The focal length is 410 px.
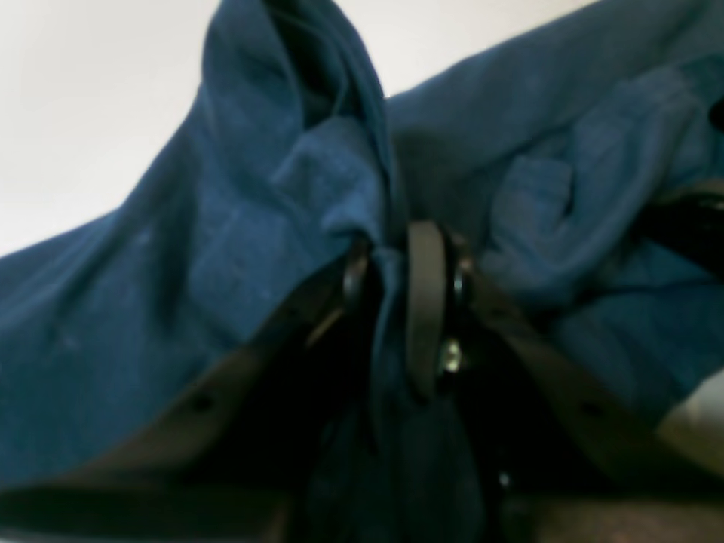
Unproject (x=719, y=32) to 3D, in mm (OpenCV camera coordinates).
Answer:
(154, -103, 161)

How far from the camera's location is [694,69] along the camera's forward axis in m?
0.155

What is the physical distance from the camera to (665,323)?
0.135 m

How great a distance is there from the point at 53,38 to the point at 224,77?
0.087 m

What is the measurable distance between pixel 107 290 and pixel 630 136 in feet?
0.599

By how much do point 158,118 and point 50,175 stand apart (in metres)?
0.042

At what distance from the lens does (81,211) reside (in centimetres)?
15.2

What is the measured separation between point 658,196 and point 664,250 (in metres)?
0.019

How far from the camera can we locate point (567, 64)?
5.94 inches

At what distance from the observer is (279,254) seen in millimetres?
134

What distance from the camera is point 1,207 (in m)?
0.151

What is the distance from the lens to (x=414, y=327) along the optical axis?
9.6 cm

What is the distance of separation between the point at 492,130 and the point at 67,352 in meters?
0.155

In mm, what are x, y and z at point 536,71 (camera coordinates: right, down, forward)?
(66, -76, 150)

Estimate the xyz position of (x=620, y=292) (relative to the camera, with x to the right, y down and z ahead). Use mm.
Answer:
(92, 8, 137)

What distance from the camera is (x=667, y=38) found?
6.21 inches

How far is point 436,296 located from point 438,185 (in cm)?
5.8

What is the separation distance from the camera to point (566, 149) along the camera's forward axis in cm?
14.6
